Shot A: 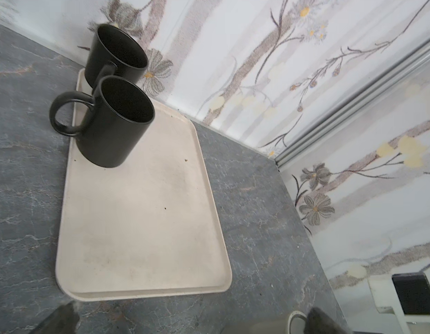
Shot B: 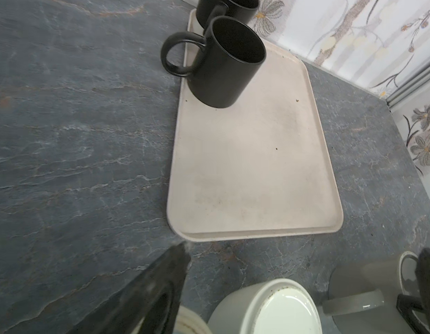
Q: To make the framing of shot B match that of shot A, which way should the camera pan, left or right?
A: right
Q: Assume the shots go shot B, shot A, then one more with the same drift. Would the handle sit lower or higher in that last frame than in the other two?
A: lower
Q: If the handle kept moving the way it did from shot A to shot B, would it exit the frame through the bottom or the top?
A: the top
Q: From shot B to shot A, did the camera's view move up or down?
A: up
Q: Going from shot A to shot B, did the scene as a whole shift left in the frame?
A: no
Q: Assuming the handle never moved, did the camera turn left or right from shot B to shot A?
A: right
